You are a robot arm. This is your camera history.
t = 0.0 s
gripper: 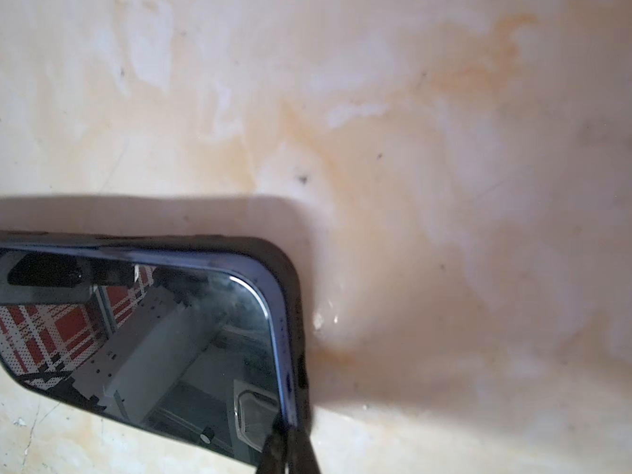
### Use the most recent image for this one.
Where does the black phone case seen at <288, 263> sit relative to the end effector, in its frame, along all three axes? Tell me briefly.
0.2 cm right, 5.4 cm up and 1.1 cm forward, gripper frame.

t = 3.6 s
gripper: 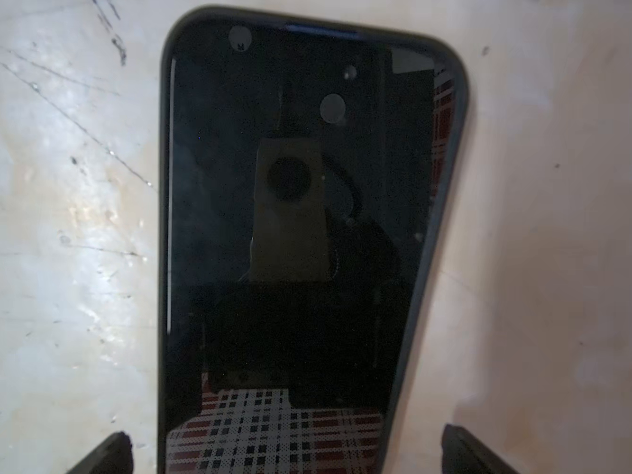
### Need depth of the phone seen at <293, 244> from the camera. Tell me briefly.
9.5 cm or so.

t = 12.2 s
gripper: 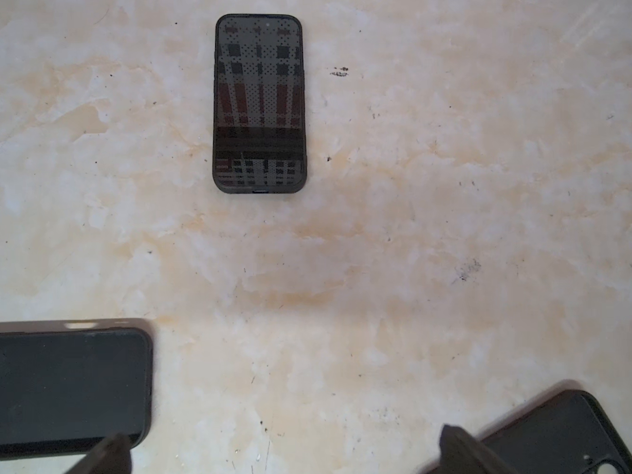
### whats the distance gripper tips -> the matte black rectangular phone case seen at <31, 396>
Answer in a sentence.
I estimate 20.9 cm.

